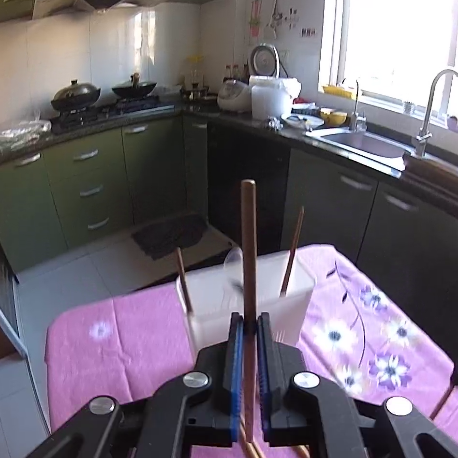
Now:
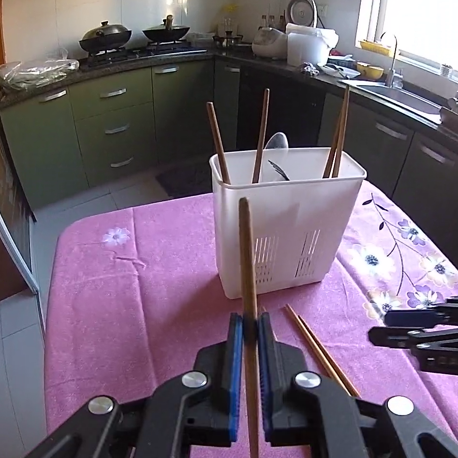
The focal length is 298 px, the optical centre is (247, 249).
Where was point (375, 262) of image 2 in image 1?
[338, 337]
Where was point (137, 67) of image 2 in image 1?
[107, 128]
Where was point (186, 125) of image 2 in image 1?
[159, 183]
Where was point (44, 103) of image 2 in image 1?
[19, 167]
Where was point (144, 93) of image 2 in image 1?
[115, 153]
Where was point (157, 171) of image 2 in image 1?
[133, 230]
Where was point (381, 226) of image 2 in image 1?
[344, 298]
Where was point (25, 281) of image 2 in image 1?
[14, 346]
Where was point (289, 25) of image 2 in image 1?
[252, 78]
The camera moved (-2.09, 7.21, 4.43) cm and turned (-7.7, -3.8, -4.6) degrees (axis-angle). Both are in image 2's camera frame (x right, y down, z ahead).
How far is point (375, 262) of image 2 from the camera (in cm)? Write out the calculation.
Same point in image 1: (338, 337)
Lens distortion: too large to triangulate
Depth ≈ 40.0 cm
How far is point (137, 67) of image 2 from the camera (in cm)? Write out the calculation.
Same point in image 1: (107, 128)
Lens distortion: too large to triangulate
Depth ≈ 130.1 cm
